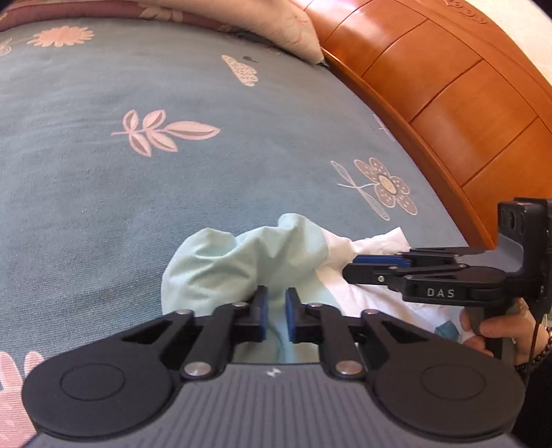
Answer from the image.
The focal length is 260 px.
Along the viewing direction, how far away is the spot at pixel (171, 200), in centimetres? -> 20.7 cm
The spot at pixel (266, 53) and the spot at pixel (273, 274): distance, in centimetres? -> 68.1 cm
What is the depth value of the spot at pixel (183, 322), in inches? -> 3.3 in
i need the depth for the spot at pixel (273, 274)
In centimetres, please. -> 15.7 cm
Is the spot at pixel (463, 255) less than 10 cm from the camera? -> nope
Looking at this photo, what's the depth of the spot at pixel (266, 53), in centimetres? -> 59.0 cm
